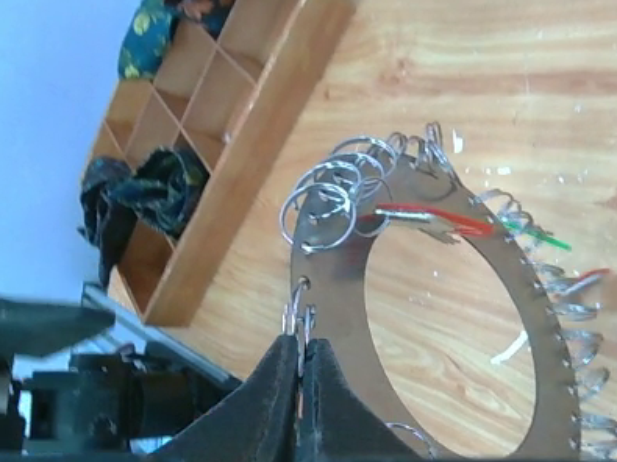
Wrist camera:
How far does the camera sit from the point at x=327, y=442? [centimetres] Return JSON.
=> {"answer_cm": 8.2}
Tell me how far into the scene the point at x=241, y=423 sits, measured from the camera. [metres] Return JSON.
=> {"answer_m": 0.090}
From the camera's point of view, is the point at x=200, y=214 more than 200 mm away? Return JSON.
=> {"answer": true}
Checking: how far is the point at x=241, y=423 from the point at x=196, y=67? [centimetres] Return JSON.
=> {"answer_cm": 58.6}
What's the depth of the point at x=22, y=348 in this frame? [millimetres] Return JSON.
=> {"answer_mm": 221}
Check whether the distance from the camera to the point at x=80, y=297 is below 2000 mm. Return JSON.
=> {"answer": true}
